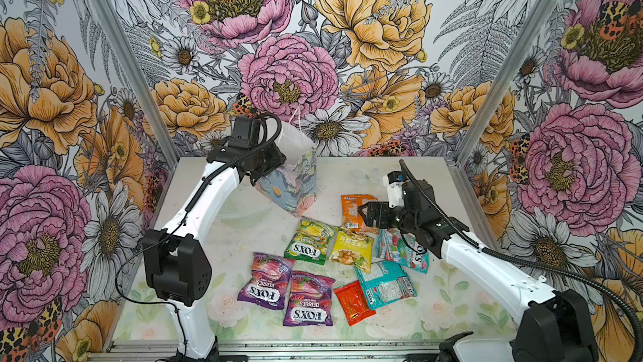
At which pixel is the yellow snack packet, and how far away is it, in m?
(351, 247), 0.943 m
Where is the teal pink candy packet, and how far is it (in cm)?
(392, 244), 94.4 cm
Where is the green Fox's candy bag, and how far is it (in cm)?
(310, 244), 95.6 cm
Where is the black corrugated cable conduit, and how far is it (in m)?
(416, 183), 0.581 m
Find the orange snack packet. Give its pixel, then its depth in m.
(352, 220), 1.013 m
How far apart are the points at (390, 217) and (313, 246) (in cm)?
29.7
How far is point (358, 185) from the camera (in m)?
1.17
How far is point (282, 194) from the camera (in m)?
0.98
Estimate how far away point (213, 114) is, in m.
1.11
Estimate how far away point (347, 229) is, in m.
1.00
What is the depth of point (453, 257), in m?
0.57
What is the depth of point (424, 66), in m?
0.97
